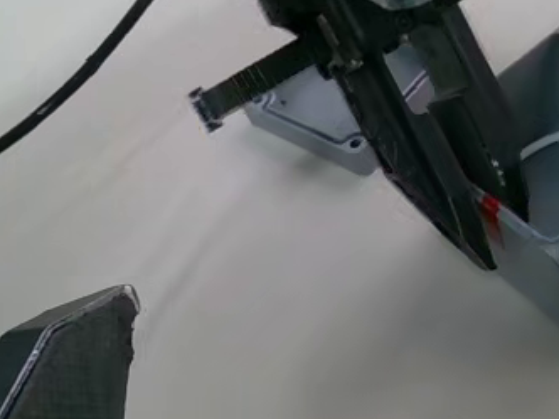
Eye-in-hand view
Q1. Can you see whether the spot at (x=308, y=365) or the spot at (x=37, y=330) is farther from the camera?
(A) the spot at (x=37, y=330)
(B) the spot at (x=308, y=365)
A1. B

Q2. Verify: the spot at (x=93, y=221) has smaller depth from the camera than the spot at (x=465, y=322).
(A) No
(B) Yes
A2. A

Q3. In this image, which is closer: the spot at (x=480, y=293) or the spot at (x=86, y=404)?
(A) the spot at (x=480, y=293)
(B) the spot at (x=86, y=404)
A3. B

Q4. Distance of the spot at (x=266, y=88) from the lens?
(A) 20.1 centimetres
(B) 9.8 centimetres
(C) 84.7 centimetres
(D) 41.2 centimetres
A4. A

Q5. Checking: how far is the spot at (x=308, y=365) from the spot at (x=465, y=322)?
(A) 1.2 centimetres
(B) 5.1 centimetres
(C) 2.5 centimetres
A5. B

